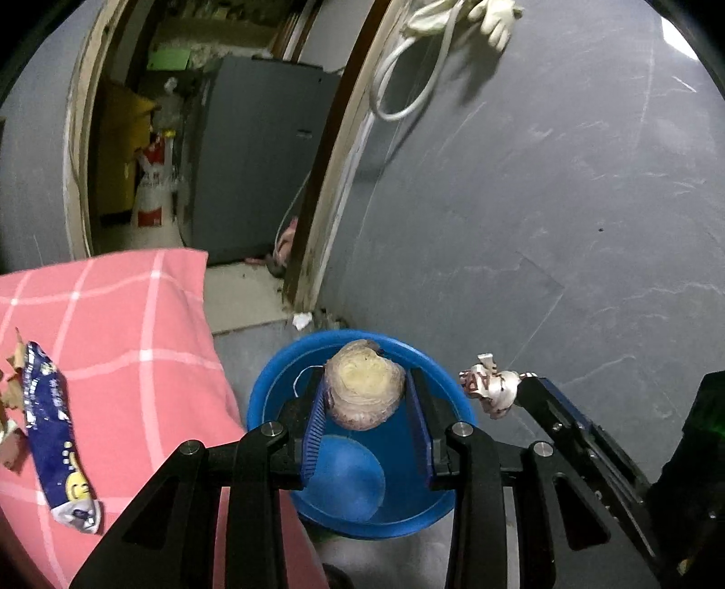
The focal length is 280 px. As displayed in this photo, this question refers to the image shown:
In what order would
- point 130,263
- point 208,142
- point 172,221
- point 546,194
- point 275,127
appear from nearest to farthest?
point 130,263 < point 546,194 < point 208,142 < point 275,127 < point 172,221

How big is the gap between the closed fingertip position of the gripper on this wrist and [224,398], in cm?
10.7

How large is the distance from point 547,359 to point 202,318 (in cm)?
60.7

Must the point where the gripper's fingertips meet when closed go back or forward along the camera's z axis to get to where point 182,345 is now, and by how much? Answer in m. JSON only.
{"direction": "forward", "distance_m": 0.048}

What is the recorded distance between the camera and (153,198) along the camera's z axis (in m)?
1.057

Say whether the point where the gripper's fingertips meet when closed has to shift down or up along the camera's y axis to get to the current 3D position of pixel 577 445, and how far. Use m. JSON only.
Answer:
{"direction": "down", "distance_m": 0.030}

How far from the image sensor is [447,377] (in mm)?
364

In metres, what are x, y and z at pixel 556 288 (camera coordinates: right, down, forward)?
(0.384, -0.033, 0.461)

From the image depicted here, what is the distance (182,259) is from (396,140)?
68.4 cm

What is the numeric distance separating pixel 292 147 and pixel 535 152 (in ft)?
2.813

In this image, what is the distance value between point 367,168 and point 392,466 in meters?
0.765

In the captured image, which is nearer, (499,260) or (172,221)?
(499,260)

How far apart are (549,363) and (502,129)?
521 millimetres

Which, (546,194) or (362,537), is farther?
(546,194)

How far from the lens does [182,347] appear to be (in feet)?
0.582

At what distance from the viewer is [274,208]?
1.055 meters

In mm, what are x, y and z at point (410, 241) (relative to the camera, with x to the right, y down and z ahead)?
(126, -173, 737)

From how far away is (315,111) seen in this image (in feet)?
2.889

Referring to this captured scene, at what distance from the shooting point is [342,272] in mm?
975

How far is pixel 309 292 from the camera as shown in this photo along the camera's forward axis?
3.184ft

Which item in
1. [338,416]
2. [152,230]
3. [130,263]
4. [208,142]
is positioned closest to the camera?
[338,416]

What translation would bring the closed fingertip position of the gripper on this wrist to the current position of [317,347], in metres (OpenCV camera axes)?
(-0.060, 0.020, 0.221)

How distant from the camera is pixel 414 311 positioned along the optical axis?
0.766 m

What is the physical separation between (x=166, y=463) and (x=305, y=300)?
3.113 ft

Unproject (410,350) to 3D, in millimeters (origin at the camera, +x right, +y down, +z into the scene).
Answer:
(66, 64, 392)

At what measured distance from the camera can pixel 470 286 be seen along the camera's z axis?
619mm

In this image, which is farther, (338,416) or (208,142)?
(208,142)
